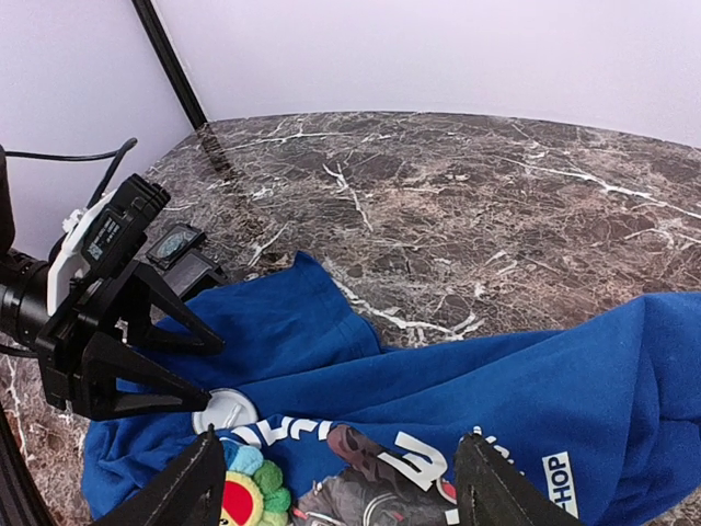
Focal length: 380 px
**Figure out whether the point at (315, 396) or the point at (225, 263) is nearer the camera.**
the point at (315, 396)

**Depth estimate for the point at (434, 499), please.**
6.2 inches

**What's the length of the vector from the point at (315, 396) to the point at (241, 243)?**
9.8 inches

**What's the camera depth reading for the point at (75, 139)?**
23.4 inches

